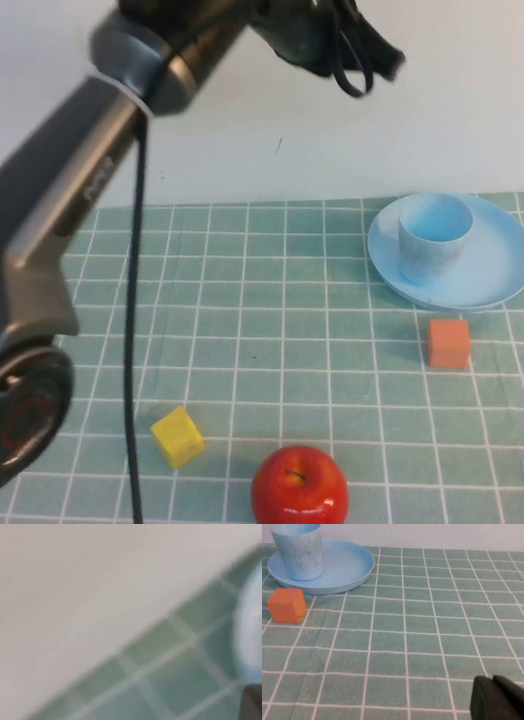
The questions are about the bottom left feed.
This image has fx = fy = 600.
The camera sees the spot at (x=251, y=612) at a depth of 0.449 meters.
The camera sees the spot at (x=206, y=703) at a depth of 0.436 meters.
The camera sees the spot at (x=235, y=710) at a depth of 0.434 meters.
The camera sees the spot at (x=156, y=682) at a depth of 0.444 meters.
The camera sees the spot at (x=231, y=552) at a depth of 0.455 meters.
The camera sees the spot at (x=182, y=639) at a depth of 0.453 meters.
